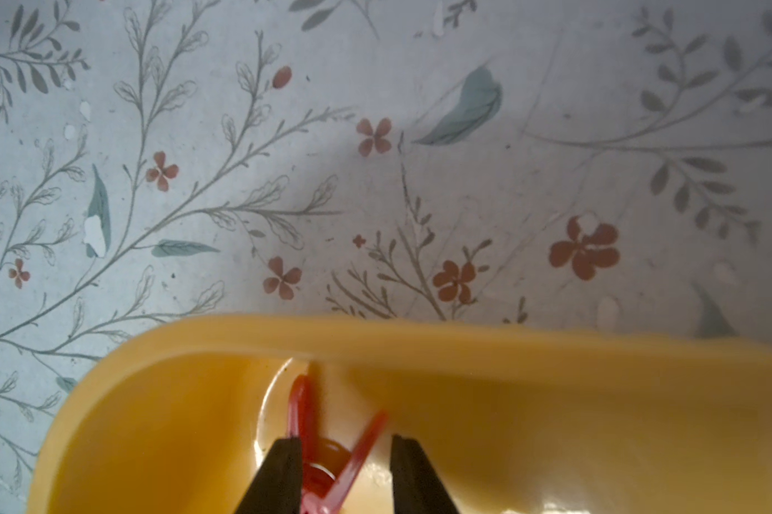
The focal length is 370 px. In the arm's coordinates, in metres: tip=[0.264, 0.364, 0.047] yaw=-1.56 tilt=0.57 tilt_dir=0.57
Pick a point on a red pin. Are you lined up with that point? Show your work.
Red pin: pixel (324, 506)
Spot straight below the gripper: (371, 421)
Error right in the image ≈ -0.013 m
Error up in the image ≈ -0.024 m
Image right, in the arm's axes = (cos(yaw), sin(yaw)) = (cos(-1.56), sin(-1.56)) = (0.011, -1.000)
Image up, in the arm's axes = (-sin(yaw), cos(yaw)) = (1.000, 0.011)
Move = error right × image right + error up × image up = -0.013 × (0.011, -1.000) + (-0.024) × (1.000, 0.011) = (-0.024, 0.013) m
Target = tip + move = (0.264, 0.364) + (-0.024, 0.013) = (0.240, 0.377) m
Distance to move = √((-0.024)² + 0.013²) = 0.027 m
Lined up (within 0.02 m)? 0.027 ≥ 0.02, so no
